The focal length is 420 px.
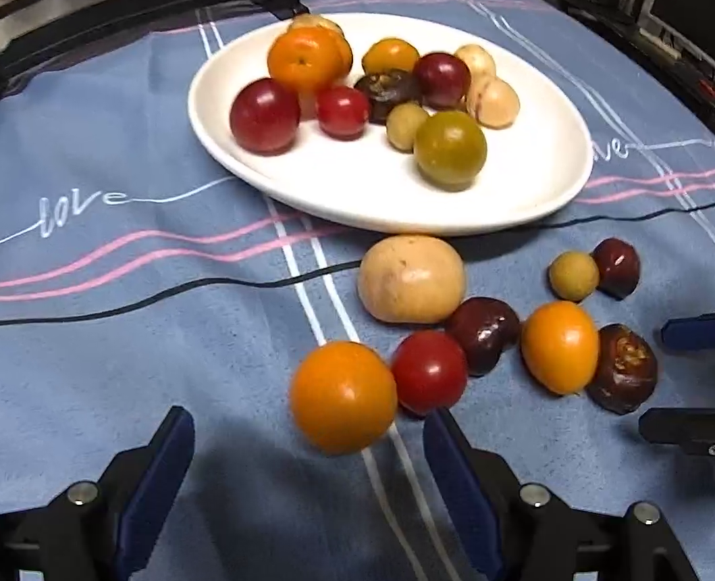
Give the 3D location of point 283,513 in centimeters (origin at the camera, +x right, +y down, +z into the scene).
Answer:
(-2.4, 7.8, 12.9)

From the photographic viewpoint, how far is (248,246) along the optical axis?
0.192 metres

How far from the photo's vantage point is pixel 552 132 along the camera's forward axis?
0.248 m

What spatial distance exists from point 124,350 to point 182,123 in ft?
0.533

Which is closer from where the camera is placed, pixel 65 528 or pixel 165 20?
pixel 65 528

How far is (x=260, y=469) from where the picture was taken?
0.137 meters

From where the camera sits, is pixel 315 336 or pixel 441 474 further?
pixel 315 336

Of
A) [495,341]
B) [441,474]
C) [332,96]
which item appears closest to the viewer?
[441,474]

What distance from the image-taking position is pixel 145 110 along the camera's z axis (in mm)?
248

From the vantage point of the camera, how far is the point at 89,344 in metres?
0.154

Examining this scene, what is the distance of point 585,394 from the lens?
16.7cm

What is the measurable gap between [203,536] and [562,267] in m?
0.194

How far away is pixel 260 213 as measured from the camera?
7.94 inches

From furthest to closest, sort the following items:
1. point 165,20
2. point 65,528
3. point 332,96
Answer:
point 165,20 → point 332,96 → point 65,528

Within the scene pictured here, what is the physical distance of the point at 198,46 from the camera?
0.323 m

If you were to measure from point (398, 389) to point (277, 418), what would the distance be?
4.7cm

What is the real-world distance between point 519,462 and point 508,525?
0.091 meters

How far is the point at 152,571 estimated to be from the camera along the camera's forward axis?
0.358ft

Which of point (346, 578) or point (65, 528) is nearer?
point (65, 528)

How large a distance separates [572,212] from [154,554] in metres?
0.272

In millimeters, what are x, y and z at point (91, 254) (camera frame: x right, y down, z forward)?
(-133, -19, 178)

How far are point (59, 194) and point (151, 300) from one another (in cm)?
11.1

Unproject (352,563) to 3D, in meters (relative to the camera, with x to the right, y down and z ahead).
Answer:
(0.001, 0.094, 0.121)
